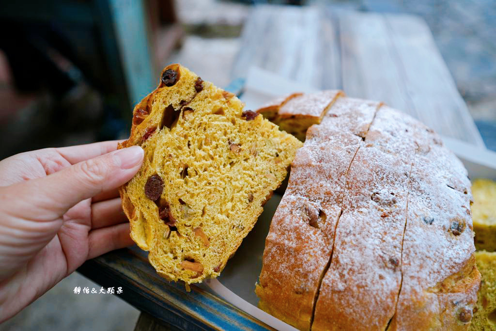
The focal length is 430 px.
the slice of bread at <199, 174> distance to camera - 230 millimeters
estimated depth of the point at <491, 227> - 250 millimeters
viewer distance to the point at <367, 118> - 254 millimeters
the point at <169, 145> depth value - 229 millimeters
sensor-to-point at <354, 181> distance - 225 millimeters
